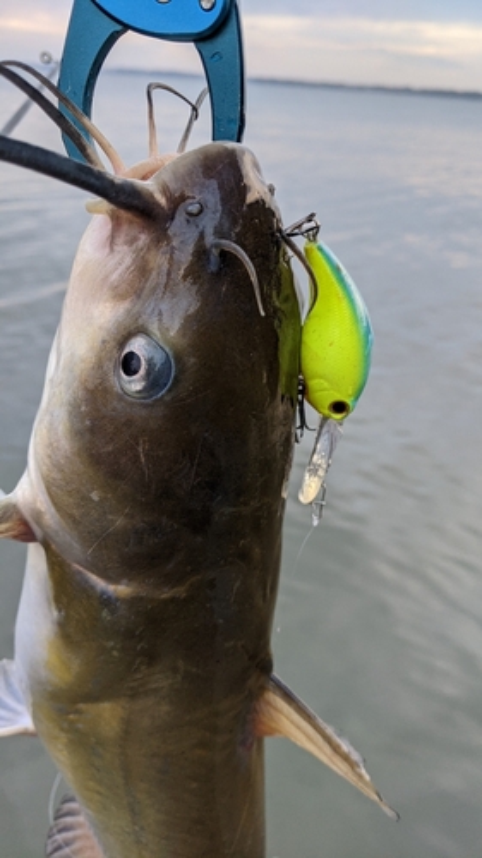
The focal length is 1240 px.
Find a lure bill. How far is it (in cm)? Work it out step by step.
Location: (319, 467)
Opposite edges: (313, 524), (328, 417)
Size in the image = sqrt((328 - 313)**2 + (524 - 417)**2) = 108 px
Physical size ~ 3.3 cm
Distance from the camera = focal length * physical size / size in the image = 1240 * 3.3 / 108 = 37.9 cm
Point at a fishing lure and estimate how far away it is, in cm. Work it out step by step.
Location: (330, 361)
Opposite edges: (316, 227), (316, 522)
Size in the image = 522 - 227 = 295 px
Physical size ~ 8.8 cm
Distance from the camera = focal length * physical size / size in the image = 1240 * 8.8 / 295 = 37.0 cm
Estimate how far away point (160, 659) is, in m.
0.381
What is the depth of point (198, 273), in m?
0.343
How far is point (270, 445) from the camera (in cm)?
36.9
